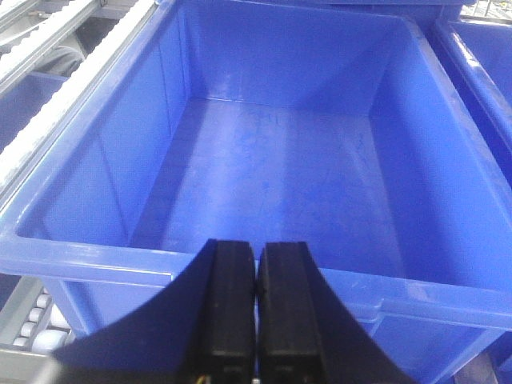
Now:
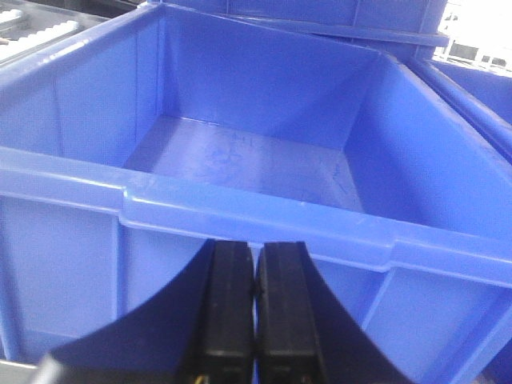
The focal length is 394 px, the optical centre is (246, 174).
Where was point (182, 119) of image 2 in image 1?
[210, 100]
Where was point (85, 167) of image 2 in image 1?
[140, 255]
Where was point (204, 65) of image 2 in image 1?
[225, 48]
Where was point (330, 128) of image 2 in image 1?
[354, 96]
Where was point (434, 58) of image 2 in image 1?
[461, 14]
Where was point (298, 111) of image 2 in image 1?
[321, 83]
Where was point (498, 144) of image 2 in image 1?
[502, 152]
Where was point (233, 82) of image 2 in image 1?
[254, 61]
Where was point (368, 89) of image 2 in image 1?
[390, 57]
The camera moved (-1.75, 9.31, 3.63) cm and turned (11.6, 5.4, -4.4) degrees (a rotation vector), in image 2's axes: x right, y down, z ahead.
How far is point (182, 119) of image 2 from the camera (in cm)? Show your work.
Same point in image 1: (210, 100)
Lens distortion: small
Without the rotation = (210, 100) rotated by (-11.6, -5.4, 4.4) degrees = (176, 176)
Shift in y = 176 - 119 = 57 px
Pixels from centre = 176 - 174 = 2 px
Depth = (focal length * move down - pixels from centre * move ahead) / shift = (394 * 9.31 - 2 * 3.63) / 57 = (3668.14 - 7.26) / 57 = 3660.88 / 57 = 64.2 cm
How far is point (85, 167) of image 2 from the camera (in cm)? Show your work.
Same point in image 1: (140, 255)
Lens distortion: small
Without the rotation = (140, 255) rotated by (-11.6, -5.4, 4.4) degrees = (81, 336)
Shift in y = 336 - 167 = 169 px
Pixels from centre = 336 - 174 = 162 px
Depth = (focal length * move down - pixels from centre * move ahead) / shift = (394 * 9.31 - 162 * 3.63) / 169 = (3668.14 - 588.06) / 169 = 3080.08 / 169 = 18.2 cm
